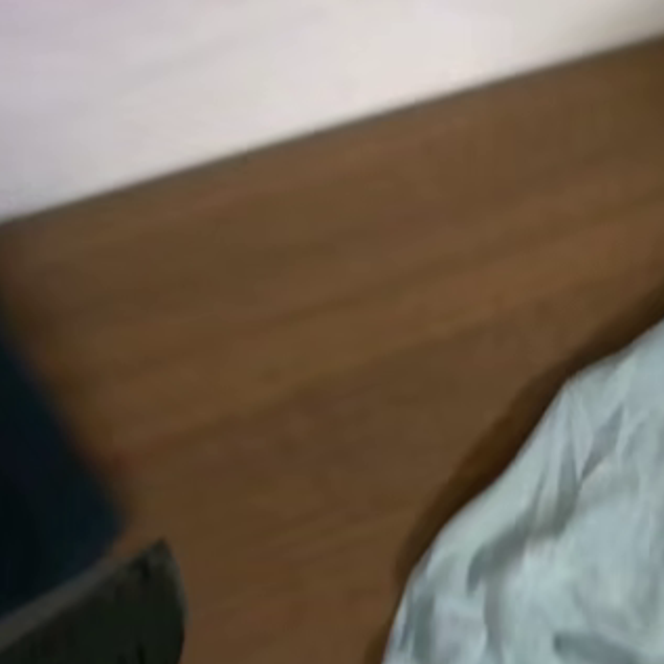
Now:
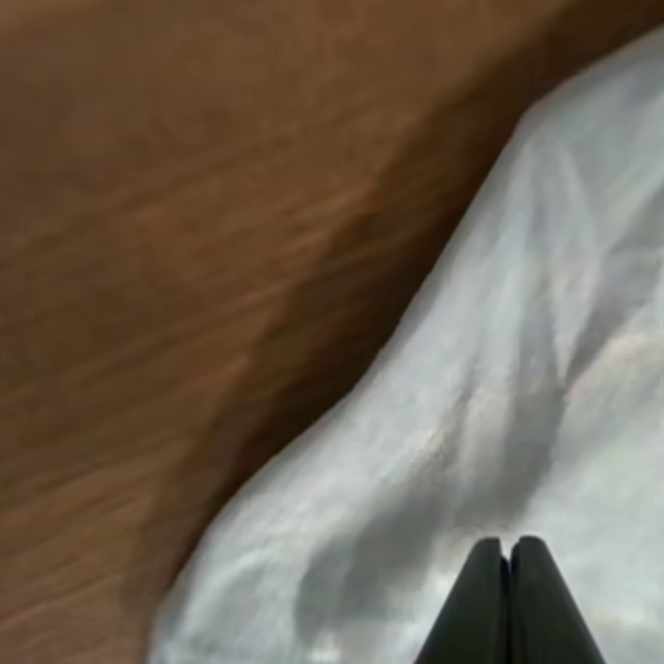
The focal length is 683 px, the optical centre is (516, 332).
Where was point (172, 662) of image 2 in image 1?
[418, 594]
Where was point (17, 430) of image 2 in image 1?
[369, 492]
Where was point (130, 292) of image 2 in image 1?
[418, 441]
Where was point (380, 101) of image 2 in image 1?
[514, 376]
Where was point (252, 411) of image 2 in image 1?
[457, 492]
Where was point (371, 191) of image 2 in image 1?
[509, 409]
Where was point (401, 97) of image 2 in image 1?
[522, 375]
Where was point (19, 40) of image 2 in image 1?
[394, 353]
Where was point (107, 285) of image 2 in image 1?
[410, 438]
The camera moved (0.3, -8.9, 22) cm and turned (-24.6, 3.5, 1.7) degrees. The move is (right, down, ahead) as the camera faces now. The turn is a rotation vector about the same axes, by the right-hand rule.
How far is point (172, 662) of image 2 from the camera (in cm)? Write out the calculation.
In image 1: (418, 594)
Lens distortion: small
With the camera's turn undone = (418, 594) rotated by (24.6, -3.5, -1.7) degrees = (385, 293)
Parallax in y = 293 − 662 = -369 px
Pixels from centre = 293 − 332 = -39 px
Depth = (focal length × move down − pixels from centre × move ahead) ÷ parallax = (683 × (-8.9) − (-39) × 22) ÷ (-369) = (-6078.7 − (-858)) ÷ (-369) = -5220.7 ÷ (-369) = 14.1 cm
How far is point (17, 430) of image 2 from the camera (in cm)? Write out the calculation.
In image 1: (369, 492)
Lens distortion: too large to triangulate
Estimated depth ≈ 13.8 cm
